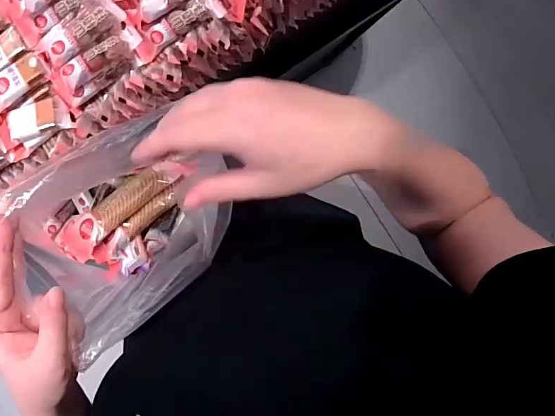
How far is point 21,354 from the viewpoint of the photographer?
0.729 ft

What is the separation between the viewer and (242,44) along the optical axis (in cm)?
40.9

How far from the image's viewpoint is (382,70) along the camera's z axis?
133.7cm

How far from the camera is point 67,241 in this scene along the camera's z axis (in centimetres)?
43.2

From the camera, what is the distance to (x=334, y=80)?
4.518ft

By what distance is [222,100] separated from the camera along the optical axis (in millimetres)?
224

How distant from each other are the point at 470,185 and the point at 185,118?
0.780 feet

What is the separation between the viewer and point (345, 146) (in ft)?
0.763

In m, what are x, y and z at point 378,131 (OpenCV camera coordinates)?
(0.058, -0.042, 0.240)

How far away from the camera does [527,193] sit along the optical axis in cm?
148.4

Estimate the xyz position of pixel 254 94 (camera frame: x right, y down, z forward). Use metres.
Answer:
(-0.011, -0.059, 0.222)

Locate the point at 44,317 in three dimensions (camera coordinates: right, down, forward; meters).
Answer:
(-0.138, 0.070, 0.231)

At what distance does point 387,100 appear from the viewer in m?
1.307
